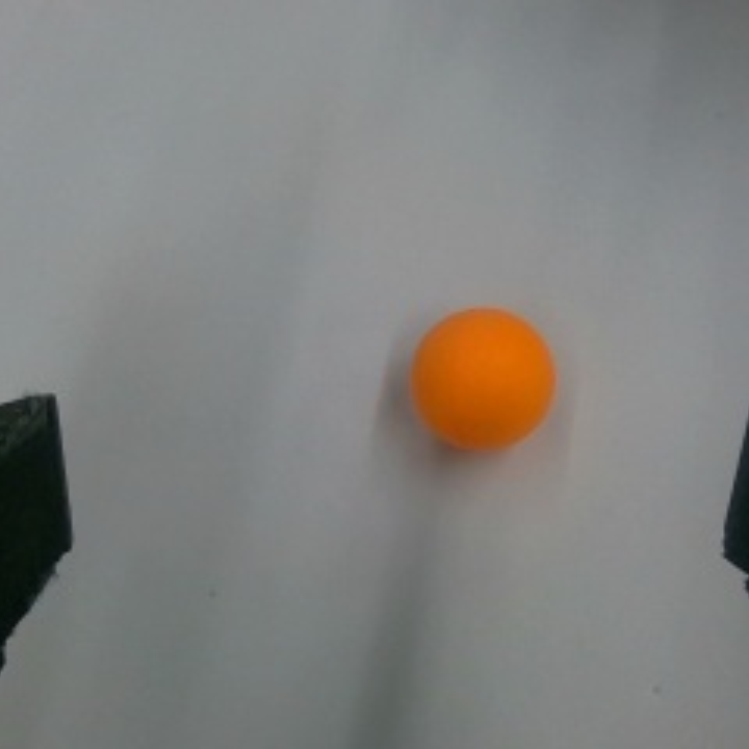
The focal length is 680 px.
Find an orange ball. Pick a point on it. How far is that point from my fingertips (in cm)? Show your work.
Where the fingertips would meet: pixel (394, 419), depth ≈ 11.4 cm
Orange ball: pixel (482, 366), depth ≈ 17.7 cm
Forward = object depth - fingertip depth = 17.7 - 11.4 = 6.3 cm
Right of the fingertips ≈ 2.8 cm
Down from the fingertips ≈ -1.0 cm
Total distance = √(forward² + right² + down²) = √(6.3² + 2.8² + (-1.0)²) = 7.0 cm
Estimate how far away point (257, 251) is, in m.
0.241
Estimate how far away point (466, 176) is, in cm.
23.9
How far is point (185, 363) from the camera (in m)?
0.231
